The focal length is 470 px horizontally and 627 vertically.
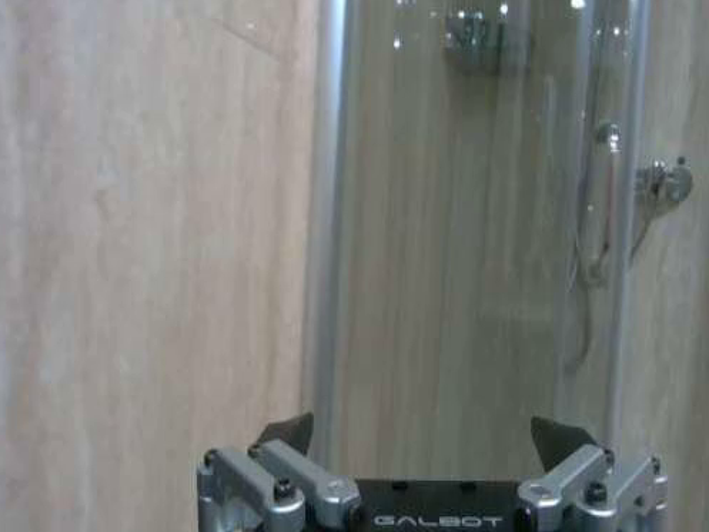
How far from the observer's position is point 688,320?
116.7 centimetres

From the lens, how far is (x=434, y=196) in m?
0.66

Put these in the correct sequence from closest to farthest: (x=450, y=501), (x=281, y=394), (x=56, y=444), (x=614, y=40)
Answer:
(x=450, y=501) → (x=56, y=444) → (x=614, y=40) → (x=281, y=394)

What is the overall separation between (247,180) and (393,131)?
0.22m

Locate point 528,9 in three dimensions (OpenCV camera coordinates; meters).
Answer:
(0.231, -0.255, 0.600)

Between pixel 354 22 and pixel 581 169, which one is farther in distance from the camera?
pixel 354 22

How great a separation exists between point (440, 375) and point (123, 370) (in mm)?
397

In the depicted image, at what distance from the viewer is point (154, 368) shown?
18.71 inches

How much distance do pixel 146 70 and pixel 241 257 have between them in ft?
0.62

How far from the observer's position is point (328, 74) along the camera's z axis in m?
0.70

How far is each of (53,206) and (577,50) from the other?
57.2 centimetres

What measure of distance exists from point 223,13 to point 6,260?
0.946 feet

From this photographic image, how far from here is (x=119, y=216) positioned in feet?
1.42

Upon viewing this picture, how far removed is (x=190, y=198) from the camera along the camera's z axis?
50.3 cm

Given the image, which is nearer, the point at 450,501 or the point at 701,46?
the point at 450,501

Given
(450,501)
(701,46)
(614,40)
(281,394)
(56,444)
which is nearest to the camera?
(450,501)

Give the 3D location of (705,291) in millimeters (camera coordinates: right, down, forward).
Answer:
(933, 51, 1147)

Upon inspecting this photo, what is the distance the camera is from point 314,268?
27.86 inches

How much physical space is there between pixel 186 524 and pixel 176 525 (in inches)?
0.57

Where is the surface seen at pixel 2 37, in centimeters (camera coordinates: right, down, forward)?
(-24.1, -11.8, 34.8)

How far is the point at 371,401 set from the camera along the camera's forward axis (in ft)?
2.30

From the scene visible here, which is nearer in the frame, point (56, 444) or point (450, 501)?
point (450, 501)

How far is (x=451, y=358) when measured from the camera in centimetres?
65.0
